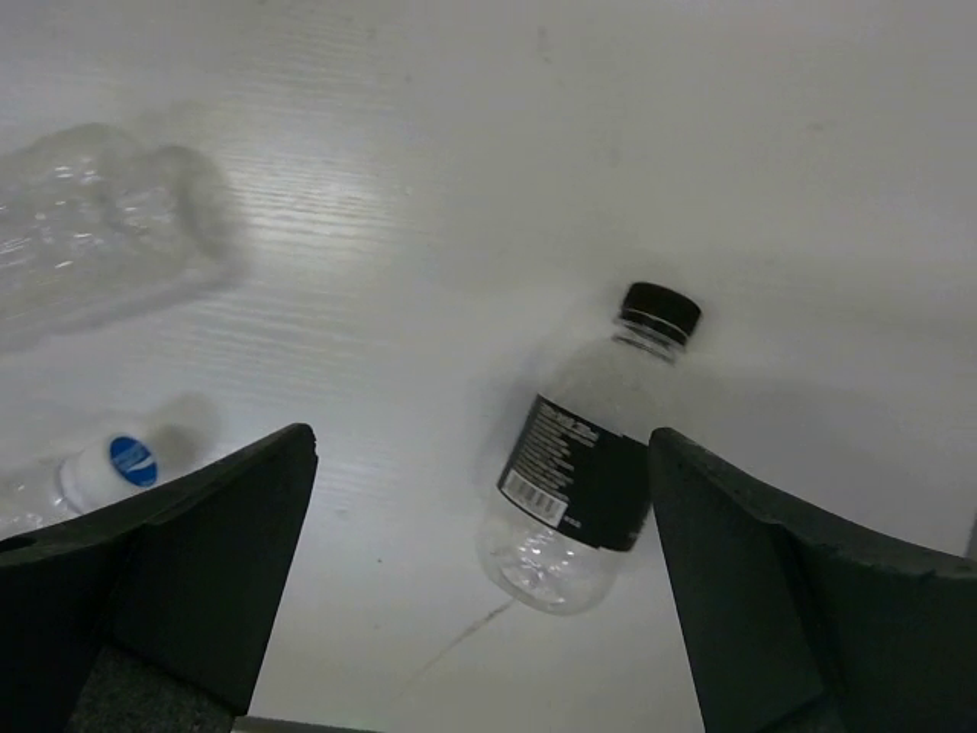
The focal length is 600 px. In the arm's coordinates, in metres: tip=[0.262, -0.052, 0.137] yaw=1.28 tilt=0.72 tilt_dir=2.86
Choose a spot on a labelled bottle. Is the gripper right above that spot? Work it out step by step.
Labelled bottle: pixel (571, 503)
Where the gripper would land: (494, 364)
Error right in the image ≈ 0.030 m
Error up in the image ≈ -0.043 m
Image right, in the arm's axes = (cos(yaw), sin(yaw)) = (cos(1.28), sin(1.28)) = (0.287, 0.958)
Image up, in the arm's axes = (-sin(yaw), cos(yaw)) = (-0.958, 0.287)
Move = error right × image right + error up × image up = 0.030 × (0.287, 0.958) + (-0.043) × (-0.958, 0.287) = (0.050, 0.016) m
Goal = tip + move = (0.262, -0.052) + (0.050, 0.016) = (0.312, -0.036) m
Distance to move = √(0.050² + 0.016²) = 0.052 m
Lined up (within 0.02 m)? 0.052 ≥ 0.02, so no
